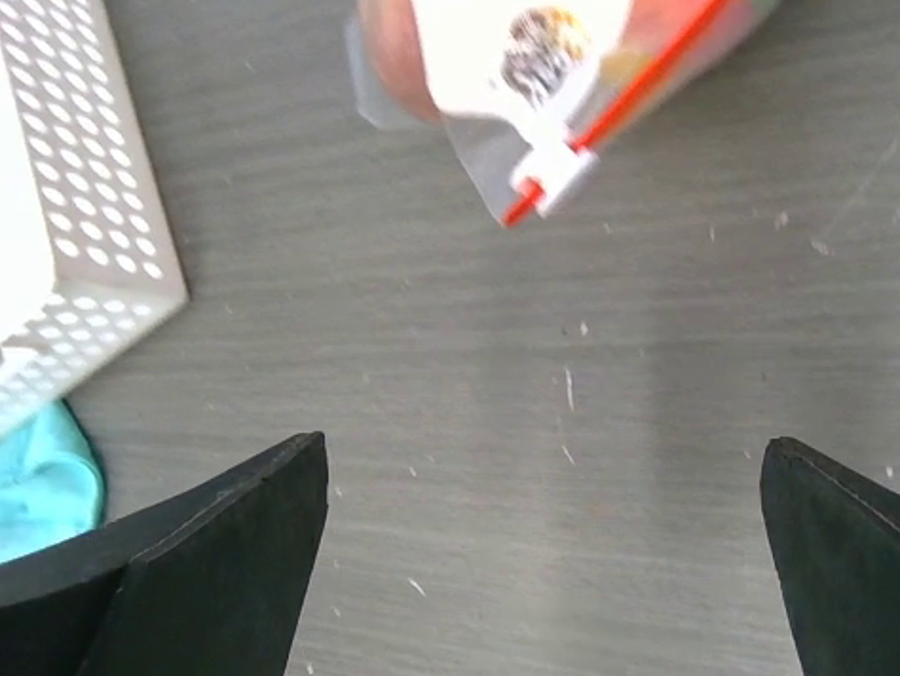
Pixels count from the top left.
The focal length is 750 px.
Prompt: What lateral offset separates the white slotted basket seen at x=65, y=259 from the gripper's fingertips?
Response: 222 mm left

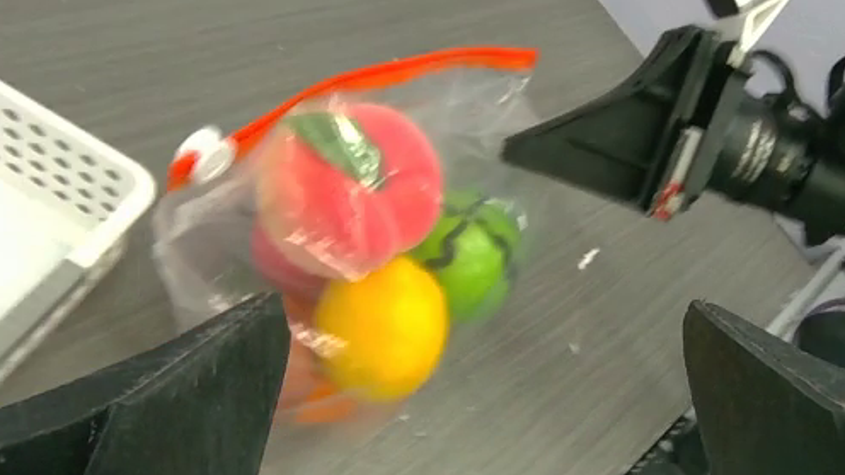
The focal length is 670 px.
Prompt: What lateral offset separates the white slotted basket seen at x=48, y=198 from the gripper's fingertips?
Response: 266 mm left

